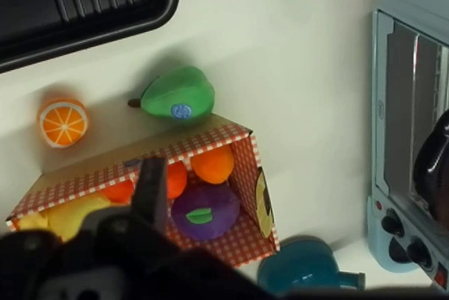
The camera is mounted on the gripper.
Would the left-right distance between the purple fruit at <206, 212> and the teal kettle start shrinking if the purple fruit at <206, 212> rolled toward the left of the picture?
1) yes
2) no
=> 2) no
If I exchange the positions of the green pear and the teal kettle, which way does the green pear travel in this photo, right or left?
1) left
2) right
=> 2) right
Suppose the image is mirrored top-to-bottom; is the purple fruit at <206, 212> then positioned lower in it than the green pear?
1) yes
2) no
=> 2) no
